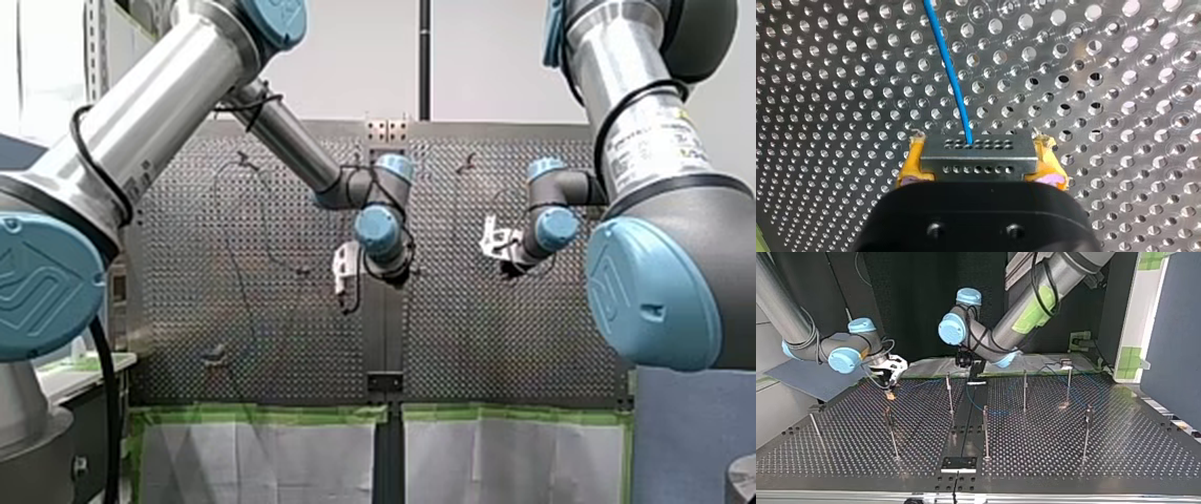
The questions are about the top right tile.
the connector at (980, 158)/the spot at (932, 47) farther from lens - The spot at (932, 47).
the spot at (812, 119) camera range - 31 centimetres.
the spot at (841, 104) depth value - 28 centimetres.
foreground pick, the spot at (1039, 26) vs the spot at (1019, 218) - The spot at (1019, 218).
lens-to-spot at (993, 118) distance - 24 centimetres.
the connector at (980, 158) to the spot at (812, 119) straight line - 25 centimetres.
